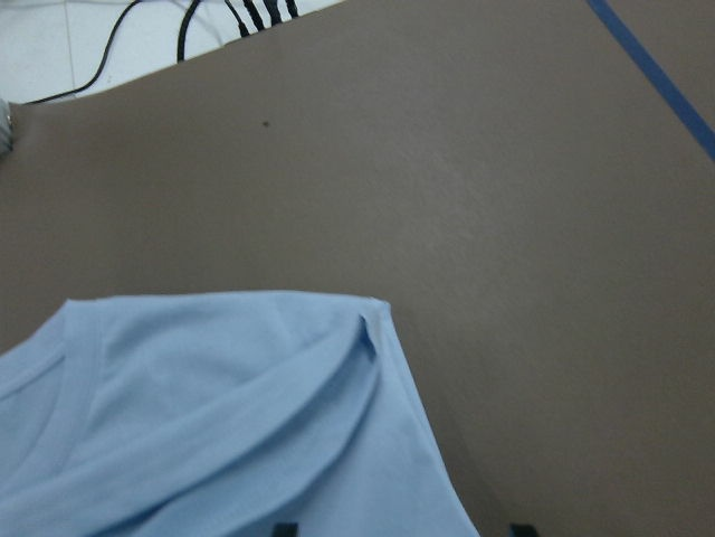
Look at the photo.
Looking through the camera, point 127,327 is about 0.271 meters away.
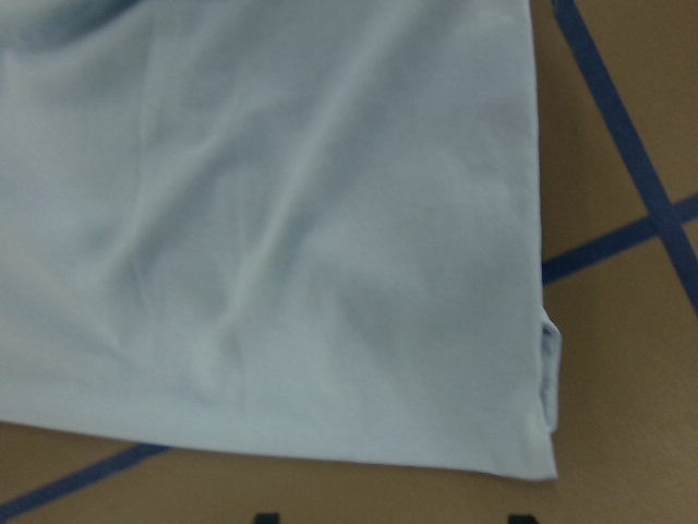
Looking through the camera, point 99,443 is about 0.276 meters away.
